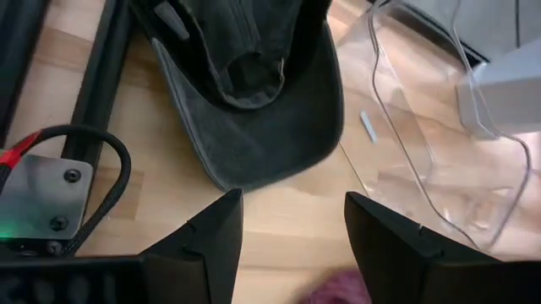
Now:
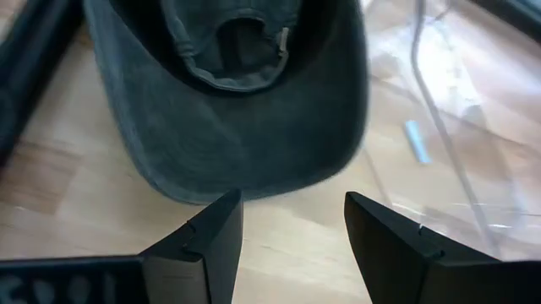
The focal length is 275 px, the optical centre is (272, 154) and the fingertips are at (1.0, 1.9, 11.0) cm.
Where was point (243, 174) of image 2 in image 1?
[262, 167]
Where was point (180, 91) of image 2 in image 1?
[216, 114]
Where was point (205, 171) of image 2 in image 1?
[237, 167]
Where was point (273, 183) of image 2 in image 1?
[282, 171]
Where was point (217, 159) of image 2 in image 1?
[245, 159]
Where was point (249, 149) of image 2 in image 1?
[264, 149]
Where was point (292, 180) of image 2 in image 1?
[295, 167]
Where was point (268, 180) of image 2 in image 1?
[278, 169]
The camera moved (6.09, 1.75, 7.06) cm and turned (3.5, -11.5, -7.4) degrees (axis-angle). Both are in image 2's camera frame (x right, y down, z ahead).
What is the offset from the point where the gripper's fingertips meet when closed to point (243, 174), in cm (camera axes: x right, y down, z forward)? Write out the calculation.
Match in image 1: (262, 167)
Lens distortion: small
Without the rotation = (262, 167) rotated by (-3.5, 11.5, 7.4) degrees = (315, 186)
Shift in x = 315 − 243 = 72 px
Pixels from centre = 315 − 272 = 43 px
Depth = (focal length × move right − pixels from centre × move ahead) / shift = (275 × 6.09 − 43 × 7.06) / 72 = (1674.75 − 303.58) / 72 = 1371.17 / 72 = 19.0 cm
Right of the camera = (x − centre x) × depth / focal length = (243 − 272) × 19.0 / 275 = -2.0 cm
Down from the camera = (y − centre y) × depth / focal length = (174 − 154) × 19.0 / 275 = 1.4 cm
From the fingertips = (right, down, depth) − fingertips = (-2.0, 1.4, 19.0) − (1.0, 1.9, 11.0) = (-3.0, -0.5, 8.0) cm
Is that point where the fingertips would close? no
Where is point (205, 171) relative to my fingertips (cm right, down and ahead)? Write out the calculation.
Match in image 1: (237, 167)
Lens distortion: small
Without the rotation = (237, 167) rotated by (-3.5, 11.5, 7.4) degrees = (290, 183)
Shift in x = 290 − 205 = 85 px
Pixels from centre = 290 − 272 = 18 px
Depth = (focal length × move right − pixels from centre × move ahead) / shift = (275 × 6.09 − 18 × 7.06) / 85 = (1674.75 − 127.08) / 85 = 1547.67 / 85 = 18.2 cm
Right of the camera = (x − centre x) × depth / focal length = (205 − 272) × 18.2 / 275 = -4.4 cm
Down from the camera = (y − centre y) × depth / focal length = (171 − 154) × 18.2 / 275 = 1.1 cm
From the fingertips = (right, down, depth) − fingertips = (-4.4, 1.1, 18.2) − (1.0, 1.9, 11.0) = (-5.4, -0.8, 7.2) cm
Is that point where the fingertips would close? no
